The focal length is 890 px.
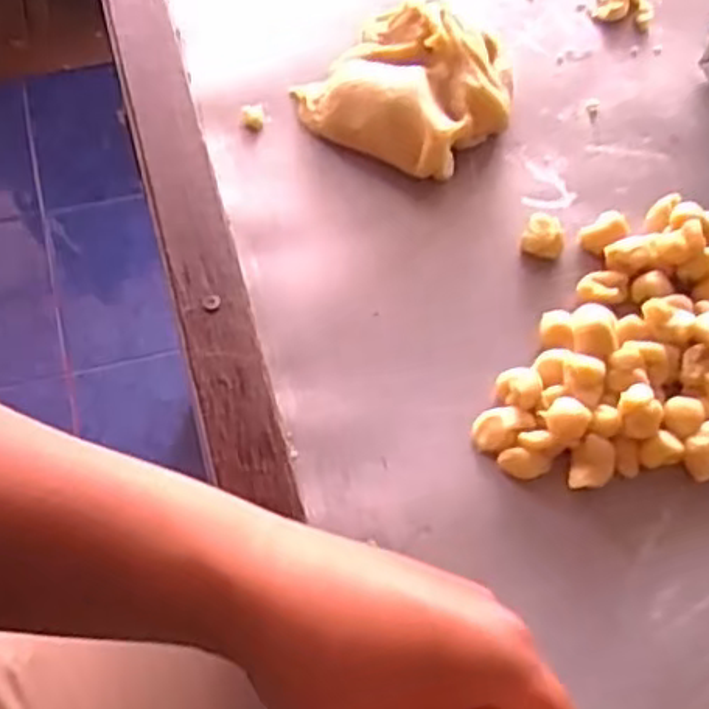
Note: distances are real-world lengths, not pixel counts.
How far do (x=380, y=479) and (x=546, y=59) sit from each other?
0.31m

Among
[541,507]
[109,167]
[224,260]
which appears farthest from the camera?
[109,167]

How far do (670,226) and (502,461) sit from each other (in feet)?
0.56

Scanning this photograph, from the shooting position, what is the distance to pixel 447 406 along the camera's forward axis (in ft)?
1.49

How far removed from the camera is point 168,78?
0.55 m

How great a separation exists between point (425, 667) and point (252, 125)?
36.5cm

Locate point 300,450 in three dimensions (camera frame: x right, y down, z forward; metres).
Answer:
(-0.026, 0.047, 0.437)

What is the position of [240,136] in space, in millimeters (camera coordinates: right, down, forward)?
(-68, -129, 539)

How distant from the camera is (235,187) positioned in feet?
1.71

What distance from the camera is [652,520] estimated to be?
0.43m

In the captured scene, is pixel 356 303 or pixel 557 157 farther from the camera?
pixel 557 157

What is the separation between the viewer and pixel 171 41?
1.862 ft

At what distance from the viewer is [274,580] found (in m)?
0.27

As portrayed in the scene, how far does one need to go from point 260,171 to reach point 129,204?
36.89 inches

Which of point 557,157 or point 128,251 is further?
point 128,251

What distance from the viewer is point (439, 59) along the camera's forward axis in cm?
54.3

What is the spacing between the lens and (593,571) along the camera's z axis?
1.364 feet

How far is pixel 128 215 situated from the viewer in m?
1.42

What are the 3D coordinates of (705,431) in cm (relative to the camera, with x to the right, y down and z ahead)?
(17.0, 3.8, 43.3)

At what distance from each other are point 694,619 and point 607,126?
0.30 m

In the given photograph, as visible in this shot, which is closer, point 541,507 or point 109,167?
point 541,507

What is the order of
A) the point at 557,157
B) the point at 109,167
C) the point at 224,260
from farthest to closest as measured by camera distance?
the point at 109,167 > the point at 557,157 > the point at 224,260

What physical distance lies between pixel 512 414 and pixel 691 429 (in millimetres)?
87
